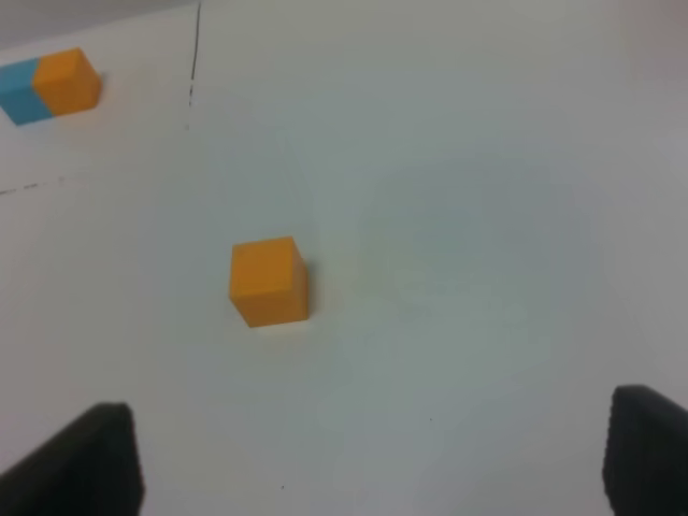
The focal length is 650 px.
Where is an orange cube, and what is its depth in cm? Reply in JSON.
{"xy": [270, 280], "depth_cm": 34.7}
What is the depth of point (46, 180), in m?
0.474
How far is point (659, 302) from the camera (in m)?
0.342
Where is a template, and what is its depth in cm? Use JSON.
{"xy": [48, 85], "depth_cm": 49.8}
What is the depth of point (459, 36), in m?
0.503
